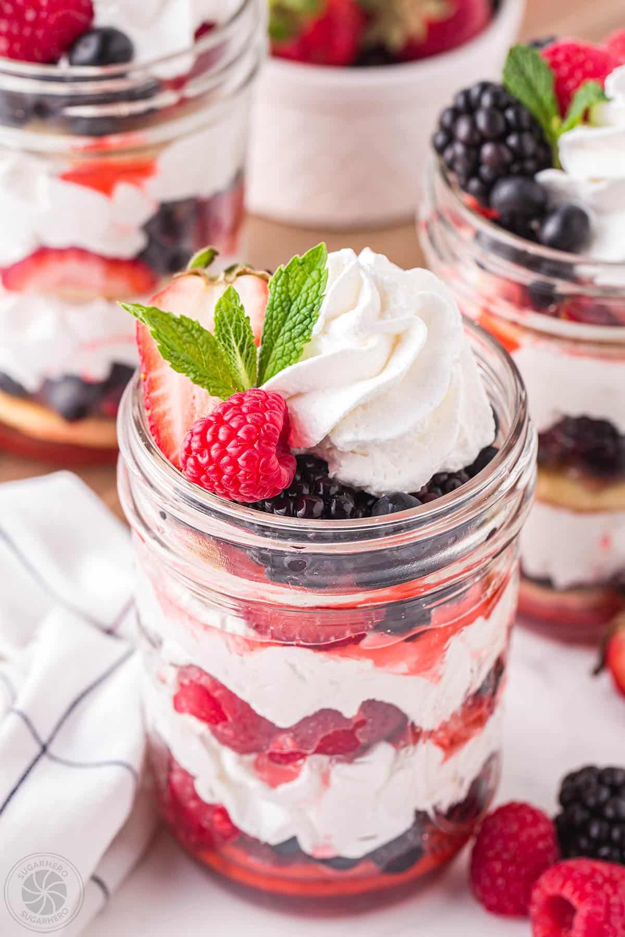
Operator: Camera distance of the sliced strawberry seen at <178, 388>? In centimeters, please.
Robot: 37.2 centimetres
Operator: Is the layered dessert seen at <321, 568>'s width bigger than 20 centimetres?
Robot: Nope
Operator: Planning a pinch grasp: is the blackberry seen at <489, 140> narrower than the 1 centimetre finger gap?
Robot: Nope
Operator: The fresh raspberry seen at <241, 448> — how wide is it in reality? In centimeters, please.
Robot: 1.9 centimetres
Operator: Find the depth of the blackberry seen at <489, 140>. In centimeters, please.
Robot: 44.6 centimetres
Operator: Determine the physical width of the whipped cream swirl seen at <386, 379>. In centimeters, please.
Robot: 4.8 centimetres
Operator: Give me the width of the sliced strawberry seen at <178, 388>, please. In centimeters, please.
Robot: 2.4 centimetres
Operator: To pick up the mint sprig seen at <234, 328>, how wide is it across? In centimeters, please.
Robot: 2.8 centimetres
